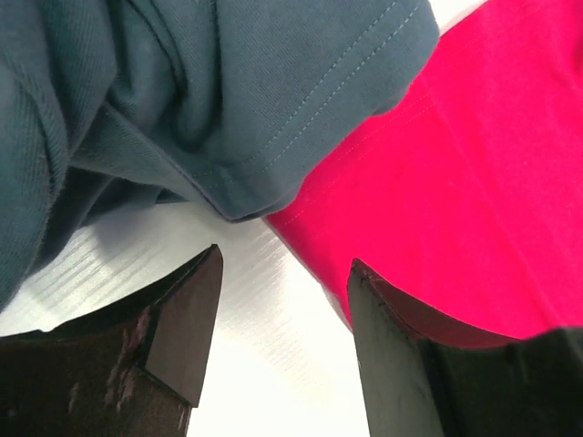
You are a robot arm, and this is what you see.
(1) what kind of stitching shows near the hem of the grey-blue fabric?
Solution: Two parallel lines of stitching run along near its edge.
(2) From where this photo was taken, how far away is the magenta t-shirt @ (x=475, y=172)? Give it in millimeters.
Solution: approx. 226 millimetres
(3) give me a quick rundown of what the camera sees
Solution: Two pieces of fabric lie on a white surface, a bunched grey-blue one at the upper left and a bright pinkish-red one on the right. The grey-blue one overlaps part of the red one. Two dark gripper fingers reach in from the bottom corners.
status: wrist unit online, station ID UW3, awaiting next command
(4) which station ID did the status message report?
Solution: UW3
